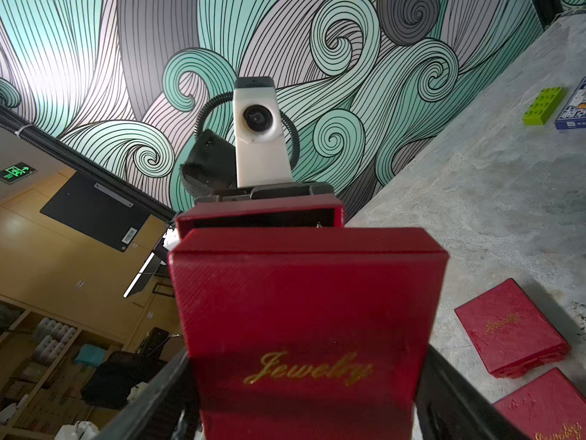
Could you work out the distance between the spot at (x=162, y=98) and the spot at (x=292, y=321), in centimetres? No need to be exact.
around 70 cm
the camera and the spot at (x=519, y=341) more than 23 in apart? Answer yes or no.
no
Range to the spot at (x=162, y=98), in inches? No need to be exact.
around 24 in
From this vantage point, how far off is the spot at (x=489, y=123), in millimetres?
around 526 mm
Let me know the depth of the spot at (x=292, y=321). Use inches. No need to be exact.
around 3 in
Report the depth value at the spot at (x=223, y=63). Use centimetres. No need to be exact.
around 59 cm
